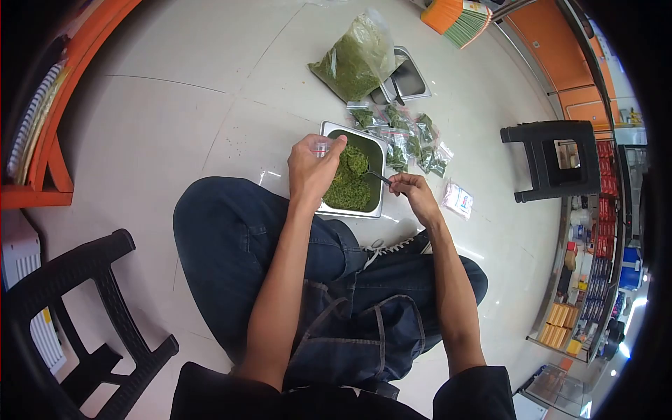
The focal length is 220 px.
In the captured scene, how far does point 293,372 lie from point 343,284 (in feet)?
0.644

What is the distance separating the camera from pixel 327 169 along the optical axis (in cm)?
28.2

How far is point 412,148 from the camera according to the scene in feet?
1.650

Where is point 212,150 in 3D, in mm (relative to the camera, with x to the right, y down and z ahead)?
(-260, -156, 417)

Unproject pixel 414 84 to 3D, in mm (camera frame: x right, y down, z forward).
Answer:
(234, -367, 467)

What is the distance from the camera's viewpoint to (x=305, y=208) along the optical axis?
27.4 cm

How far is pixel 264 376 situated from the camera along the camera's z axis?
21.3cm

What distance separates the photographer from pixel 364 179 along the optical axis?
18.69 inches

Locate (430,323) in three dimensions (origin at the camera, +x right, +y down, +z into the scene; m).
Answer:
(0.207, 0.210, 0.362)

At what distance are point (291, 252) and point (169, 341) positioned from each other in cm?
47.2

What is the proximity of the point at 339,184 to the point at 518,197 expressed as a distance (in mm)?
900

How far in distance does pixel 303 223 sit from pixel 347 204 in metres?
0.173

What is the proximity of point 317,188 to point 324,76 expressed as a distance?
345mm

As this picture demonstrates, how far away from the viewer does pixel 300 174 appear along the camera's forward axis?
0.279 meters

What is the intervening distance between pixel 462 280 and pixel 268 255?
12.90 inches

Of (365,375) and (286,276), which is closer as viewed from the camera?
(286,276)

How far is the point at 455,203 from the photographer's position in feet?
1.895

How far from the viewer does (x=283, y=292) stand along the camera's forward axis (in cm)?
27.6

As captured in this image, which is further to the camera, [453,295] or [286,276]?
[453,295]

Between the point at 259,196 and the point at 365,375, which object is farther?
the point at 365,375

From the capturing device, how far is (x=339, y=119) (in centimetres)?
48.5
